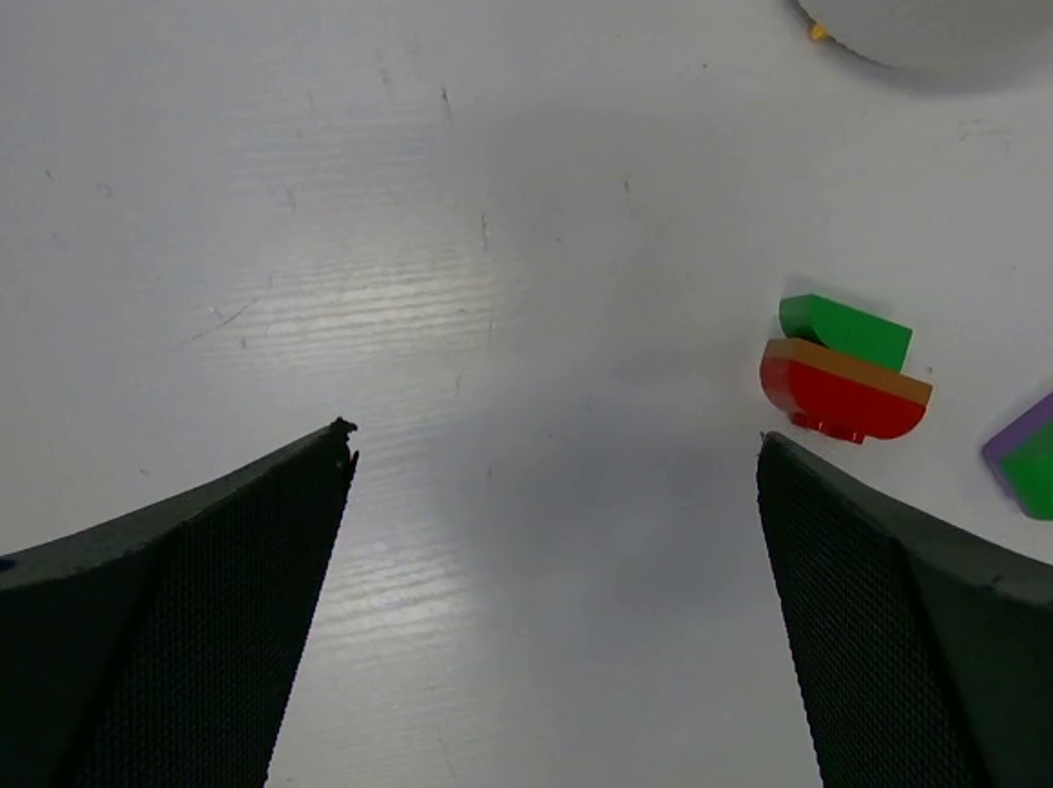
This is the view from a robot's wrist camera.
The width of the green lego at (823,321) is 1.9 cm.
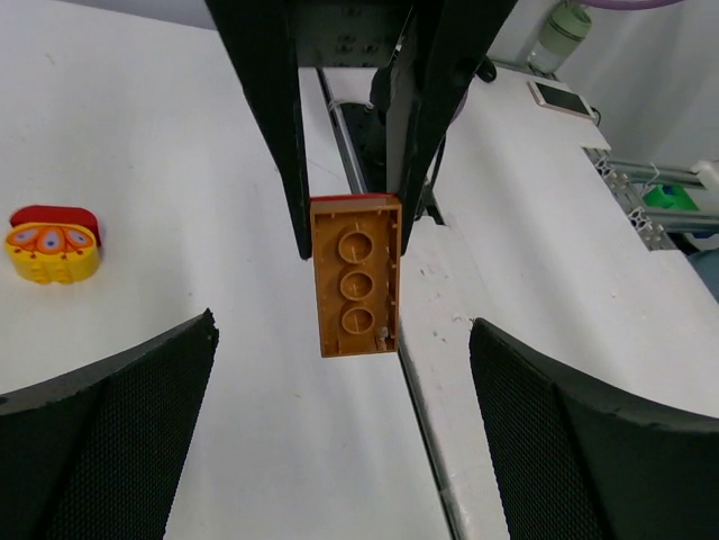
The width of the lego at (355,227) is 3.1 cm.
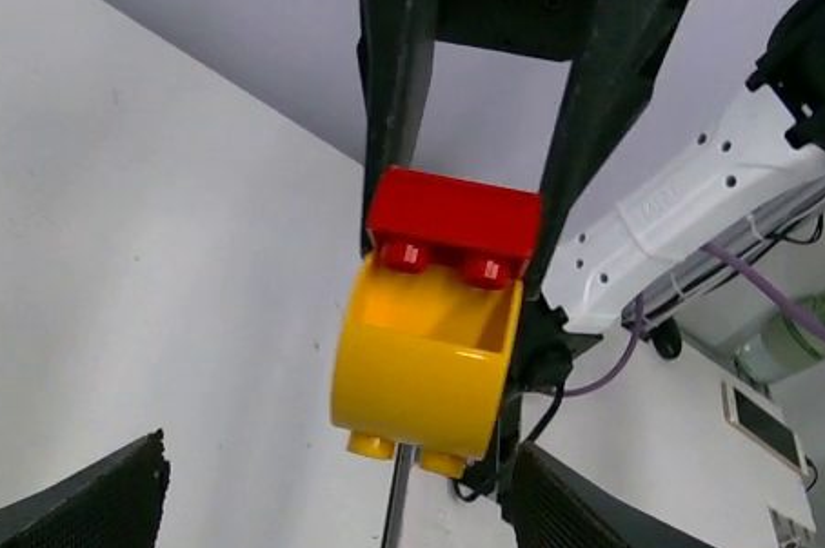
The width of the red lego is 1.7 cm.
